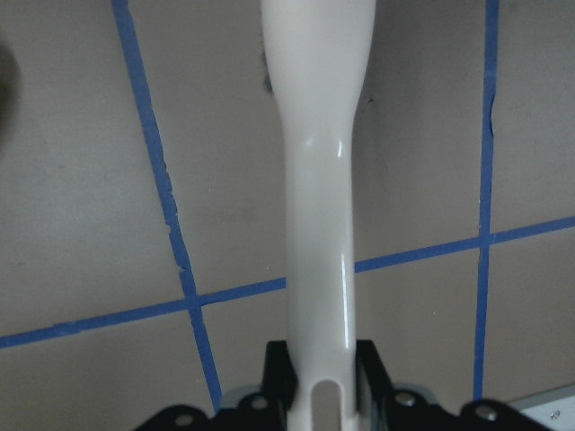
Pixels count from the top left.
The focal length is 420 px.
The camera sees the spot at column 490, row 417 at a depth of 0.102 meters.
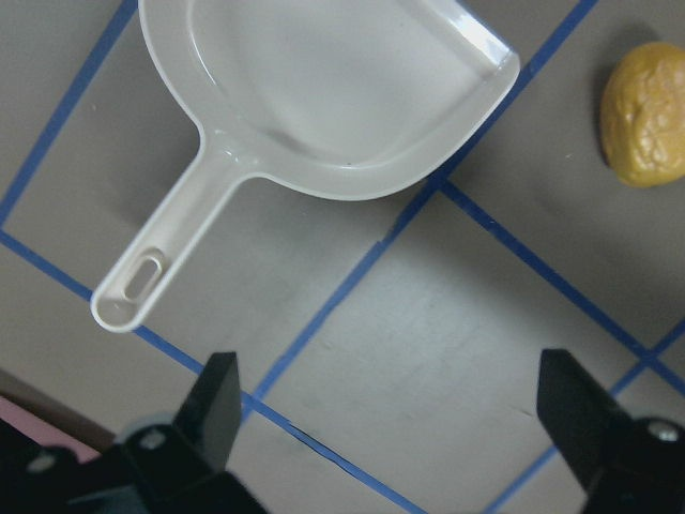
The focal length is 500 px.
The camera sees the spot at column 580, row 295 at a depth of 0.396 meters.
